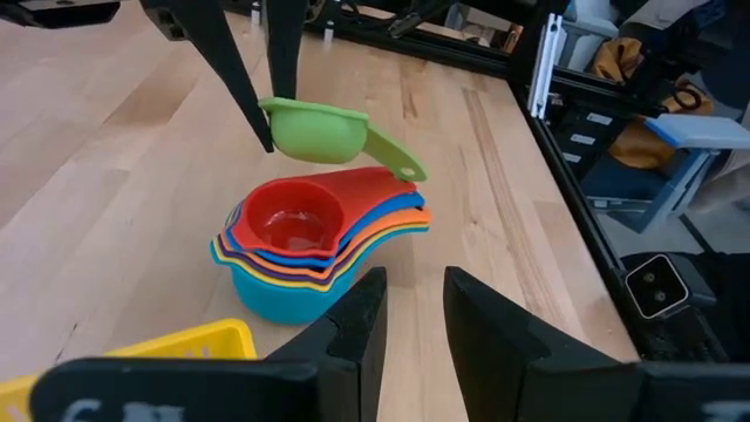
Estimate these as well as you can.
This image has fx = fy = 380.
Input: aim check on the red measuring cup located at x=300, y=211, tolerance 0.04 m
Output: no
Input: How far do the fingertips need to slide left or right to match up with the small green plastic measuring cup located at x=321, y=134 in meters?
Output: left: 0.037 m
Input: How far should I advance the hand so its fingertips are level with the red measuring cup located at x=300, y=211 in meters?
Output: 0.146 m
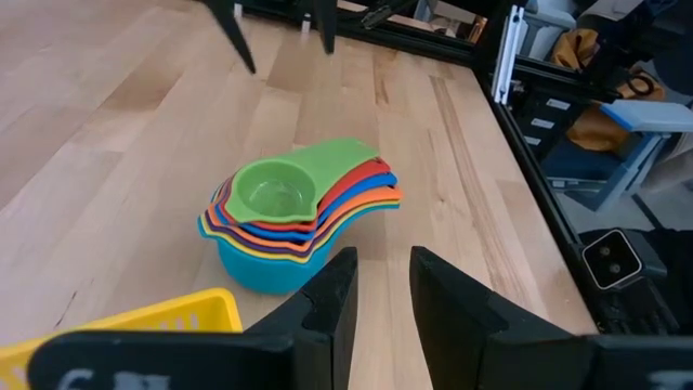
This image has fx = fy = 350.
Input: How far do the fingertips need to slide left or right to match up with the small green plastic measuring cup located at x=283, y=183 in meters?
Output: left: 0.055 m
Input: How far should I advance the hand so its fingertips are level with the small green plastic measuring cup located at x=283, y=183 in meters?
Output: 0.130 m
